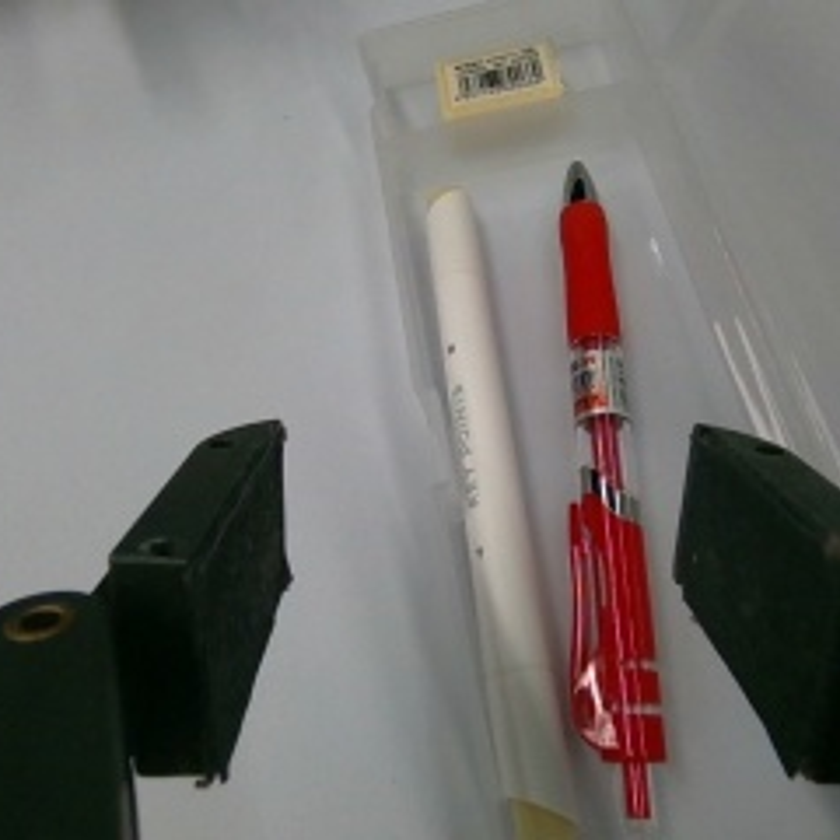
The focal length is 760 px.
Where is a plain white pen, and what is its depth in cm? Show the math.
Position in the image: (481, 474)
Edge pixels: (466, 521), (525, 511)
Apparent size = √((525 - 466)² + (521 - 511)²) = 60 px
True size ≈ 1.2 cm
Depth = focal length × true size / apparent size = 760 × 1.2 / 60 = 15.2 cm
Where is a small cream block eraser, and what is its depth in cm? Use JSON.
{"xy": [502, 78], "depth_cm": 20.3}
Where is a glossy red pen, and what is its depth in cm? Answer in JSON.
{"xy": [603, 526], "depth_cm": 15.1}
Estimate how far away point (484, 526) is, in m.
0.155
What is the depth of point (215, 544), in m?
0.073
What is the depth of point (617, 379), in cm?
16.3
